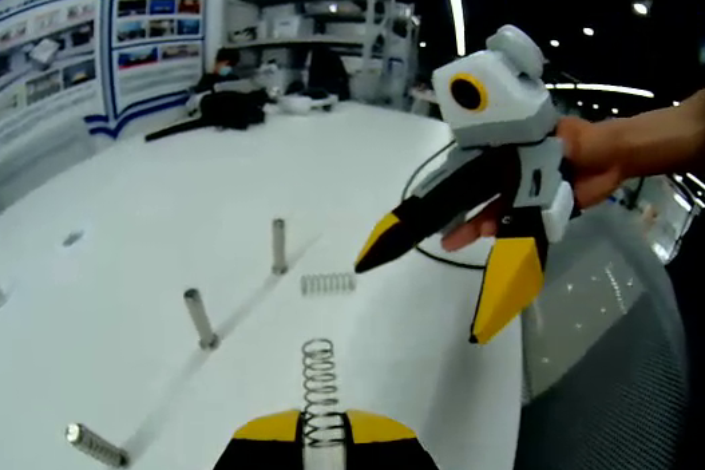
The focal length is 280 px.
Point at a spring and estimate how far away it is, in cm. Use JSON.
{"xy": [340, 281], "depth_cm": 28.2}
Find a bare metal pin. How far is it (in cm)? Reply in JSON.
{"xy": [209, 339], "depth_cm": 20.9}
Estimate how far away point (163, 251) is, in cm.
30.5
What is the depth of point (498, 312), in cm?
9.8
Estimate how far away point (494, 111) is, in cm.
12.5
